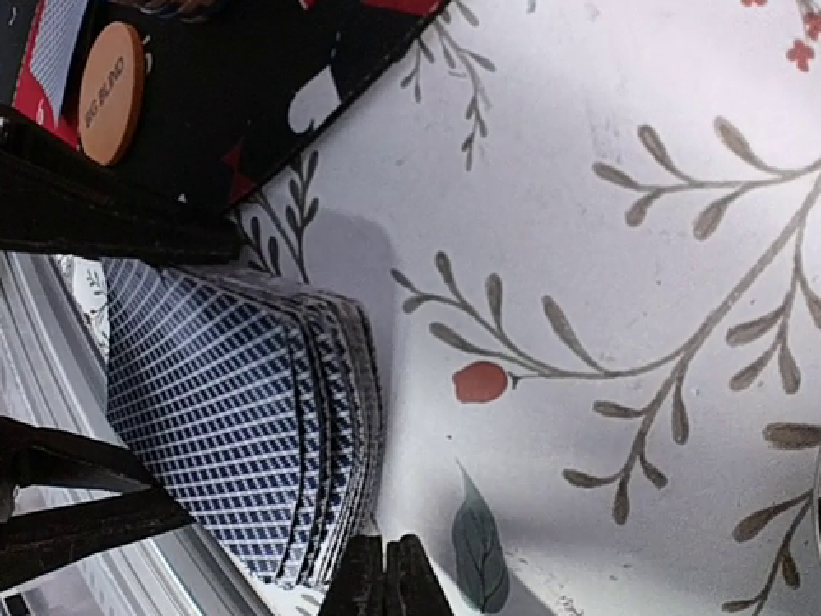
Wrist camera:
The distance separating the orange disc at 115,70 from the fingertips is 6.2 inches.
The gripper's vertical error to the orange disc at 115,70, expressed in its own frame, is 3.0 inches up.
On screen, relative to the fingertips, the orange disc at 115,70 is higher.
